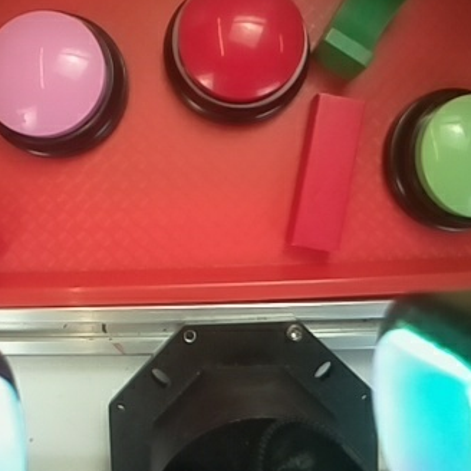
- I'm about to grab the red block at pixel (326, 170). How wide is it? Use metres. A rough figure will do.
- 0.03m
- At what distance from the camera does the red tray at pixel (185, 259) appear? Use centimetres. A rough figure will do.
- 30cm
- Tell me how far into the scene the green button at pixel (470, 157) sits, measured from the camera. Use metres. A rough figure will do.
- 0.27m
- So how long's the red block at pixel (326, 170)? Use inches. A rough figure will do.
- 4in
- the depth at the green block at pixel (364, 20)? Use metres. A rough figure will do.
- 0.30m
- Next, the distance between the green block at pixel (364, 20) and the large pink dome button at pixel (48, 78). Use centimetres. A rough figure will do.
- 20cm
